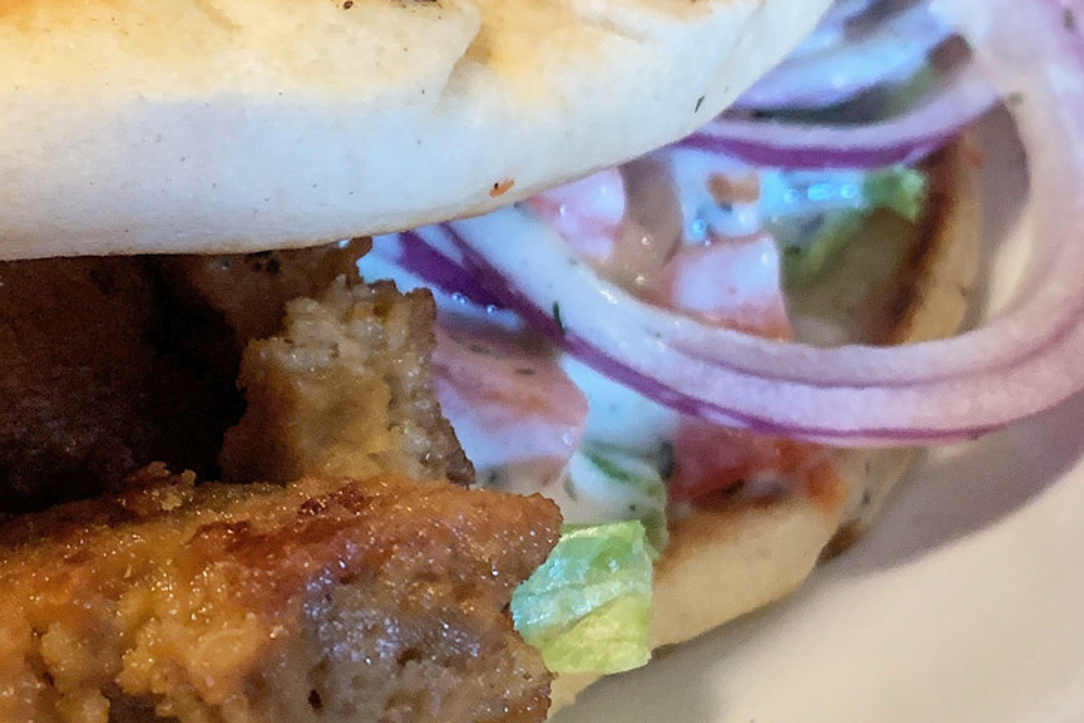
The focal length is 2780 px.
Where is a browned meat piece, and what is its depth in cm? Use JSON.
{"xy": [216, 667], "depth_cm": 20.8}
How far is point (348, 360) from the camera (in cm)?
23.5
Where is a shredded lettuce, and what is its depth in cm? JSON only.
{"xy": [591, 601], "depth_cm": 24.5}
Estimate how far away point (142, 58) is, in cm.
21.8
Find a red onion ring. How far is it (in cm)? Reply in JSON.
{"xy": [1074, 217], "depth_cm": 28.5}
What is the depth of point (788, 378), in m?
0.27
